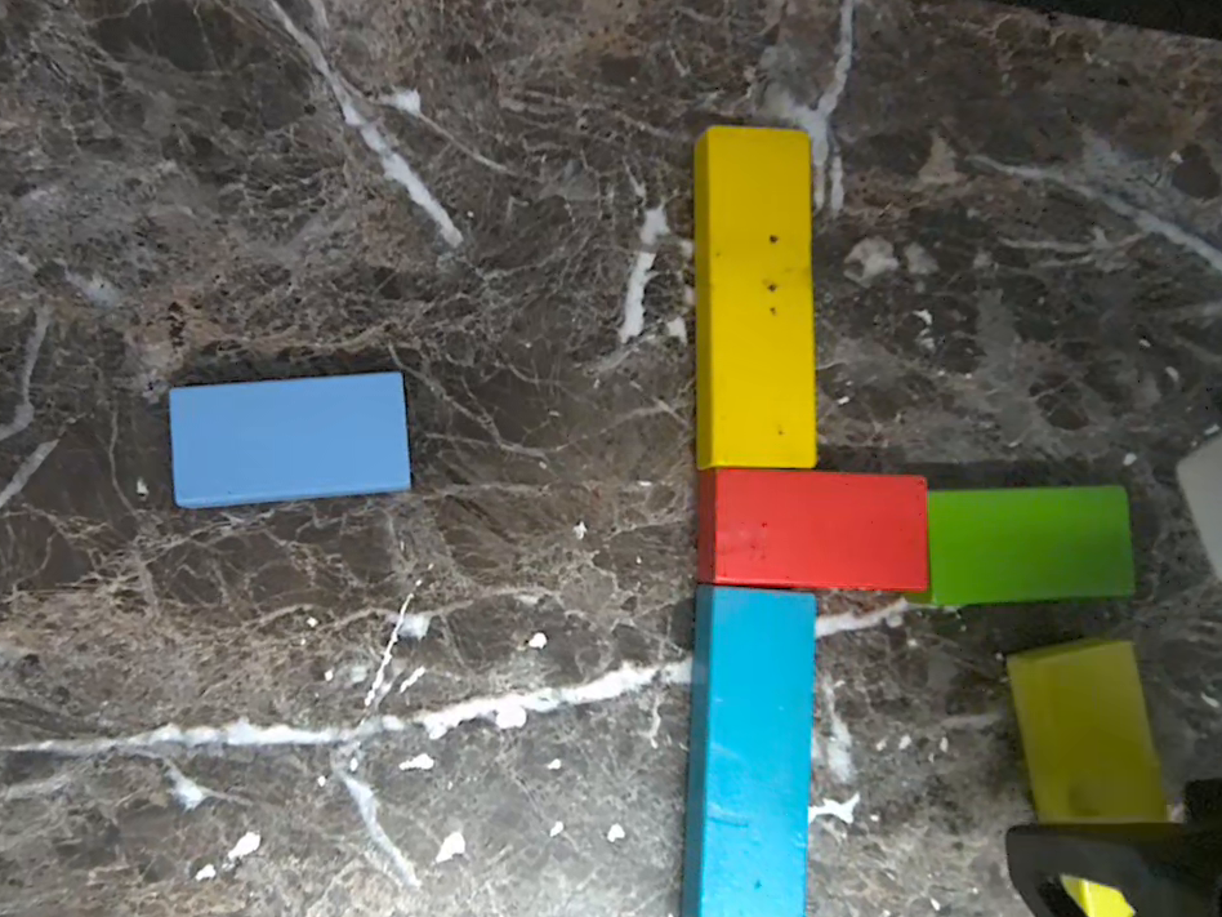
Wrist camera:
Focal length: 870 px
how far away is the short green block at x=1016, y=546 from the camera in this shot 9.4in
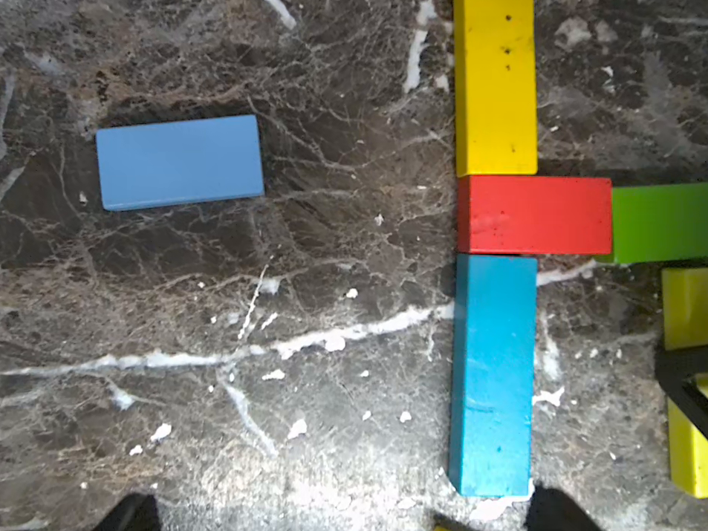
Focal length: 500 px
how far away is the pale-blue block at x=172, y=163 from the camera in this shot 7.5in
